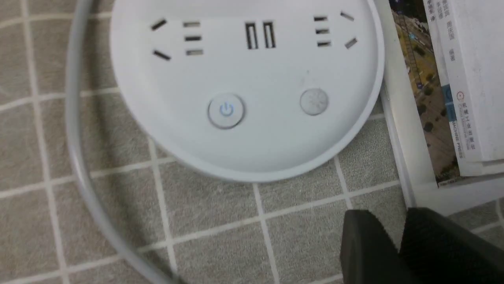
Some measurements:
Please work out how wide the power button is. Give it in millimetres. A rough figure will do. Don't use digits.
Seventeen millimetres.

